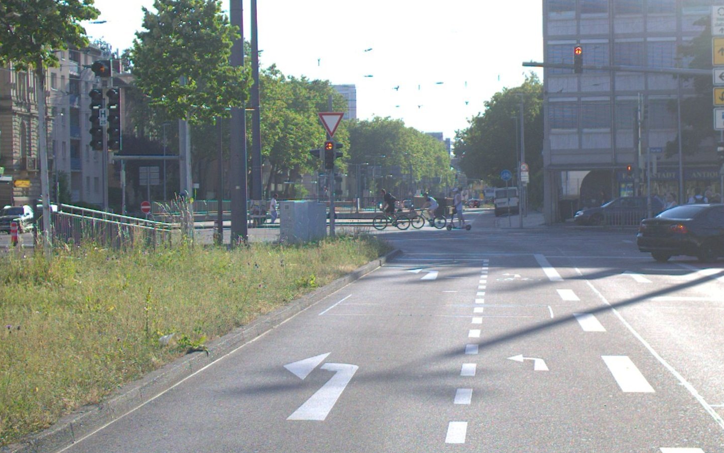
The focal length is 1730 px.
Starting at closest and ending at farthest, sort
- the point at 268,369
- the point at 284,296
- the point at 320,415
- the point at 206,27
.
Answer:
the point at 320,415
the point at 268,369
the point at 284,296
the point at 206,27

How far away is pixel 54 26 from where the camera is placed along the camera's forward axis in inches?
825

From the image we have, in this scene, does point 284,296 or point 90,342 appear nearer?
point 90,342

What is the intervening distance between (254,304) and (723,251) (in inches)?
854

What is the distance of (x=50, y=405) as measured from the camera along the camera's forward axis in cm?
1088

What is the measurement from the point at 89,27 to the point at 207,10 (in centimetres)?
968

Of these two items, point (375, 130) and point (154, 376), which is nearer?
point (154, 376)

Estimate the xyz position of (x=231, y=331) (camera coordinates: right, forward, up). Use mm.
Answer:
(-1302, 17287, -1043)

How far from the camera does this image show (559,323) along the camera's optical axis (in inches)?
804

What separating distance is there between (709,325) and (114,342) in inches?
320

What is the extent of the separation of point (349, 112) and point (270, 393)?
125 ft

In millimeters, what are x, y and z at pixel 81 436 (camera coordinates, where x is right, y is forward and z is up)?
(-1674, 10325, -1247)

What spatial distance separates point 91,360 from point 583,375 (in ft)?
13.7

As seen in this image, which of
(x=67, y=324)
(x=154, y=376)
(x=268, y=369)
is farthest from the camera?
(x=67, y=324)

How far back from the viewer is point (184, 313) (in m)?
18.9

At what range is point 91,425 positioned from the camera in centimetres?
1065

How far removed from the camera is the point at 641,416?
39.5 feet

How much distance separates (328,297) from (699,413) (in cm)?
1210

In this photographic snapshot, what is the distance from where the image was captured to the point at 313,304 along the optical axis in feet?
73.2

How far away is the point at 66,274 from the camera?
2130 centimetres

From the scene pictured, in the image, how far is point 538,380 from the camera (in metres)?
14.3

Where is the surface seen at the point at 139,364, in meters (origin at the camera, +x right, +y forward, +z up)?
(-1.71, 13.23, -1.05)

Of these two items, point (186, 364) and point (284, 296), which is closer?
point (186, 364)
